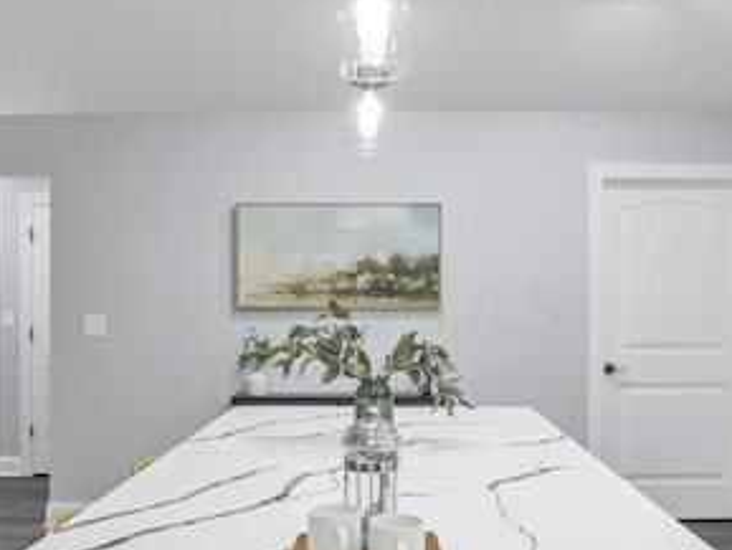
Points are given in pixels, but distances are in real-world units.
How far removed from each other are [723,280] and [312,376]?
7.77 ft

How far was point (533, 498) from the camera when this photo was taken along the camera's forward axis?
1684mm

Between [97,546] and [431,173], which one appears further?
[431,173]

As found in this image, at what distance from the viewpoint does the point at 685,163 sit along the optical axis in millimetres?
4331

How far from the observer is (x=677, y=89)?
4.04m

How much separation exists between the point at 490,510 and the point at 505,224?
2942 mm

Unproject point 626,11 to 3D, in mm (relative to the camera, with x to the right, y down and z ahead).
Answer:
(1110, -1111, 3324)

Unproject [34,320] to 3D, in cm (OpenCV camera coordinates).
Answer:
(-240, 34, 577)

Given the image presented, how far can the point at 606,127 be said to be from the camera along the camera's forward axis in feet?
14.3

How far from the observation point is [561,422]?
431 cm

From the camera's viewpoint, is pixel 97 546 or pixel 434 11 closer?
pixel 97 546

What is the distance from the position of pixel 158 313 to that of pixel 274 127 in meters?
1.23

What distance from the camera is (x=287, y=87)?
4.12m

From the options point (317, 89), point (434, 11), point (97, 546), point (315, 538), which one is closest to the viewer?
point (315, 538)

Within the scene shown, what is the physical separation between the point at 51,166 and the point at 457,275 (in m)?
2.37

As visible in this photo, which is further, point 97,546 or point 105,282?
point 105,282

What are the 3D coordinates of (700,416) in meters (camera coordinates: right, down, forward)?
(1.89, 0.80, 4.31)

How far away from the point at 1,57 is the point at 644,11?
2988 millimetres

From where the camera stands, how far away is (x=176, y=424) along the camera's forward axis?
443 cm

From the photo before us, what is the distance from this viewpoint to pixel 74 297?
14.8 ft

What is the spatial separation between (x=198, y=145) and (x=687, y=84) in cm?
264

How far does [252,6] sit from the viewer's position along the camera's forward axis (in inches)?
131

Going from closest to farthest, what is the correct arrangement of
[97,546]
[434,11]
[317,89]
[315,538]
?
[315,538] → [97,546] → [434,11] → [317,89]
